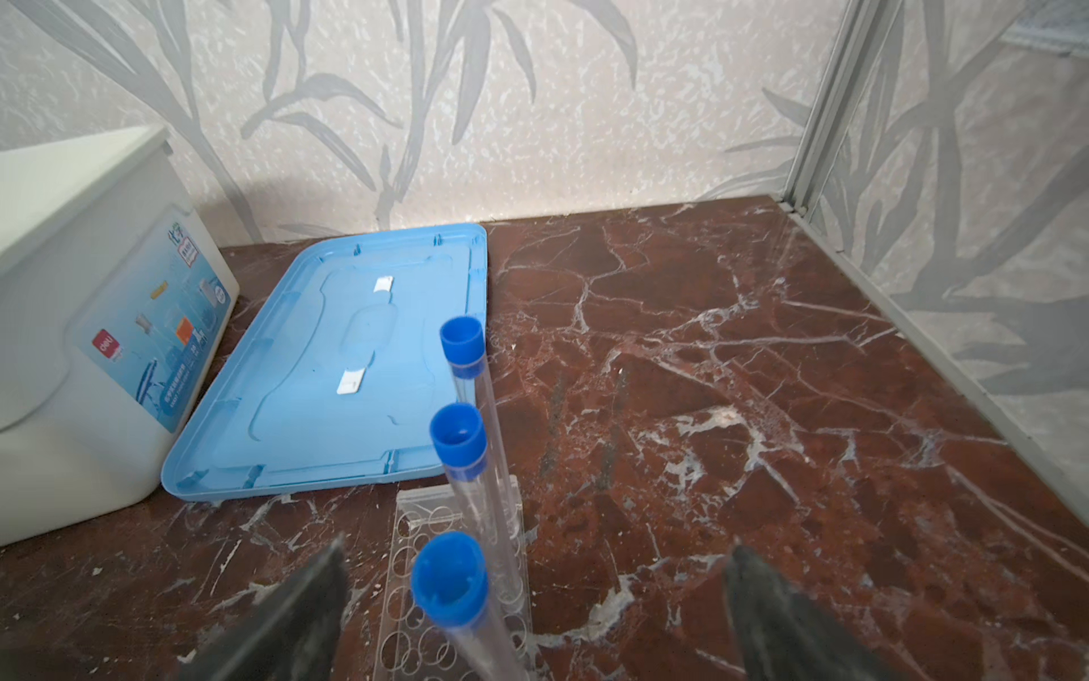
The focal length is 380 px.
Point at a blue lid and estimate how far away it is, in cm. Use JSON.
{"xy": [448, 571], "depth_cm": 8.8}
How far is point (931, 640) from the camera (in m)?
0.195
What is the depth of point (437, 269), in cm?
46.2
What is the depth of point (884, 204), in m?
0.431
